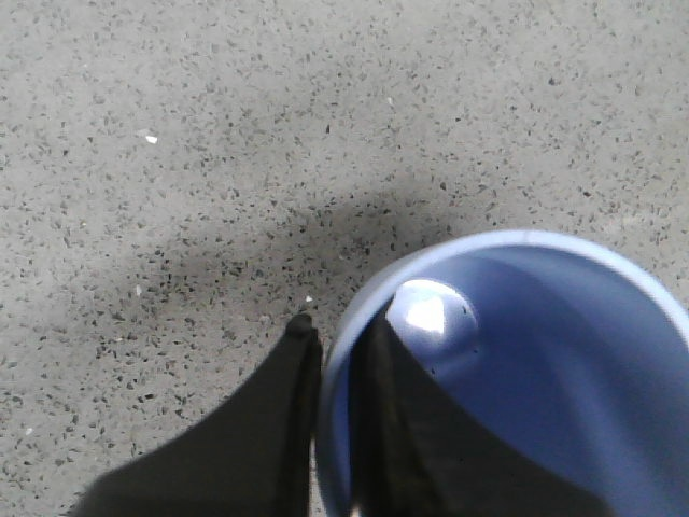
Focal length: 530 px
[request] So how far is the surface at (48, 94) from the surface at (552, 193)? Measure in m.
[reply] 0.209 metres
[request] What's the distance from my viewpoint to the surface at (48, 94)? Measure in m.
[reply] 0.212 metres
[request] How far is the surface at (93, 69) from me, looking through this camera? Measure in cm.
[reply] 21.4 centimetres
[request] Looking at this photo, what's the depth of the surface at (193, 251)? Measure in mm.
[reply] 207 millimetres
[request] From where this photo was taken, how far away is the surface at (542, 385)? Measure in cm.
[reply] 15.4 centimetres
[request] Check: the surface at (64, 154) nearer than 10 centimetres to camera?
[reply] Nope
